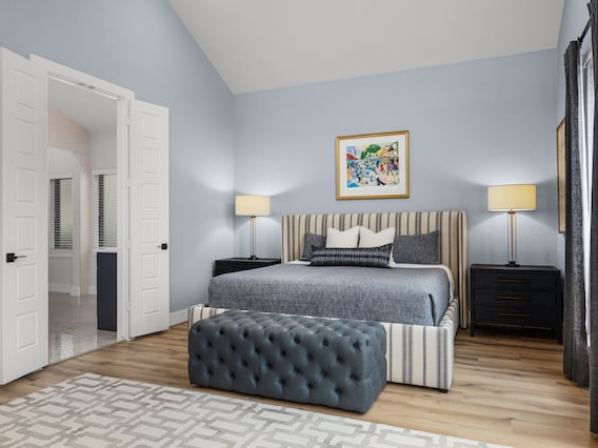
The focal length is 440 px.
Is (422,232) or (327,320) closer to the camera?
(327,320)

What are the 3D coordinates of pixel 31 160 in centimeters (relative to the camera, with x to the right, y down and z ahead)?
(-198, -47, 328)

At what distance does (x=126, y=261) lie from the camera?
13.9 ft

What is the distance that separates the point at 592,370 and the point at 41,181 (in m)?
3.77

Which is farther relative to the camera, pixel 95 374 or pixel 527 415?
pixel 95 374

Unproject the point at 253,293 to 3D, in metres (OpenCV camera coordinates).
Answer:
(-0.35, 0.54, 3.43)

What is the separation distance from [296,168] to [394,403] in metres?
3.54

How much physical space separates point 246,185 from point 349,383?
12.6 ft

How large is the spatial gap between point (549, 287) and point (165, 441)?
3428 mm

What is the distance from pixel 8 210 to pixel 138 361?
1.48 metres

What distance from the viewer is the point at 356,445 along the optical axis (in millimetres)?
2120

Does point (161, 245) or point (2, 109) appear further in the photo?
point (161, 245)

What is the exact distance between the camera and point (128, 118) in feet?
14.0

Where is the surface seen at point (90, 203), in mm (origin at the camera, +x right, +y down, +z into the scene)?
(-3399, -333, 7221)

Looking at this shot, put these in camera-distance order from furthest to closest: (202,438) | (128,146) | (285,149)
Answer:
(285,149) → (128,146) → (202,438)

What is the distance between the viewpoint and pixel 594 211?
7.41ft

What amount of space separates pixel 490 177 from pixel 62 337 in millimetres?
4688

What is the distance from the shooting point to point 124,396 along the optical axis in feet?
9.13

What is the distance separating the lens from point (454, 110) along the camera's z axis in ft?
15.9

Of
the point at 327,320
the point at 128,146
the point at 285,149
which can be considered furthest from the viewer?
the point at 285,149

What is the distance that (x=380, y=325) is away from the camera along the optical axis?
2840 mm

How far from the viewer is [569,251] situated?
3011mm

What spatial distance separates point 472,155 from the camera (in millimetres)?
4771
